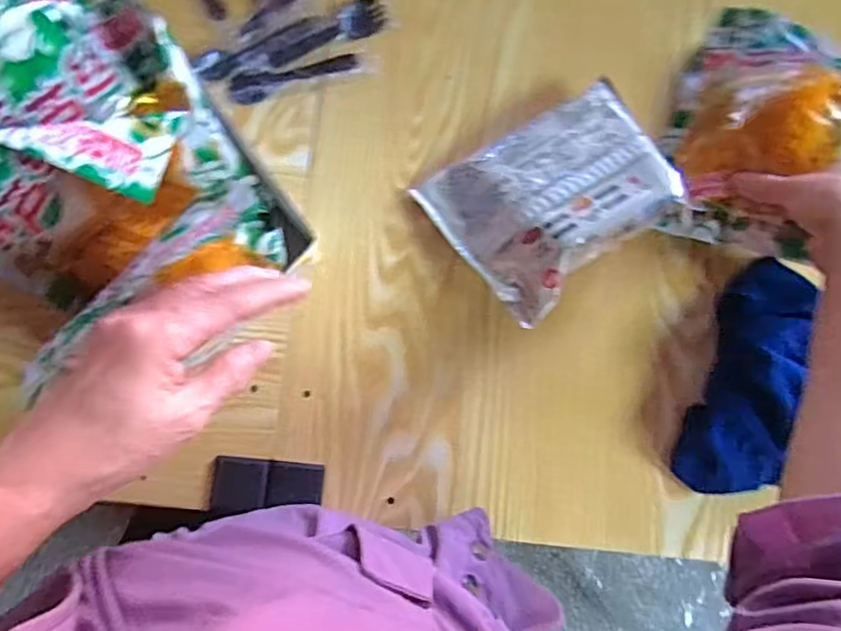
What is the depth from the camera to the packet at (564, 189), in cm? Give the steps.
Edge pixels: (462, 259), (636, 121)
Actual size parallel to the image plane ≈ 17.4 cm
Apparent size = √((636 − 462)² + (259 − 121)²) = 222 px
Focal length ≈ 650 px
Distance = focal length × actual size / apparent size = 650 × 17.4 / 222 = 50.9 cm
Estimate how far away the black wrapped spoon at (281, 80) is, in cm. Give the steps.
Edge pixels: (227, 92), (361, 63)
Actual size parallel to the image plane ≈ 11.6 cm
Apparent size = √((361 − 227)² + (92 − 63)²) = 137 px
Distance = focal length × actual size / apparent size = 650 × 11.6 / 137 = 55.0 cm
